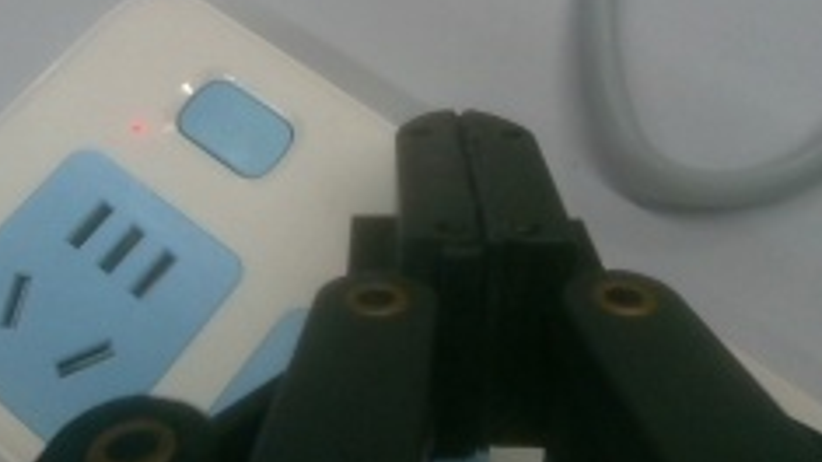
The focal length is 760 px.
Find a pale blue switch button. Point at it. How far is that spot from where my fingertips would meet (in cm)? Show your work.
Where the fingertips would meet: pixel (450, 170), depth: about 11.2 cm
Pale blue switch button: pixel (229, 124), depth: about 12.0 cm
Forward = object depth - fingertip depth = 12.0 - 11.2 = 0.8 cm
Right of the fingertips: about -3.4 cm
Down from the fingertips: about -0.7 cm
Straight-line distance = sqrt(forward^2 + right^2 + down^2) = sqrt(0.8^2 + (-3.4)^2 + (-0.7)^2) = 3.6 cm
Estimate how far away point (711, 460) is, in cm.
5.1
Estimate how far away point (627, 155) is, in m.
0.146
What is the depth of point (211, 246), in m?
0.112
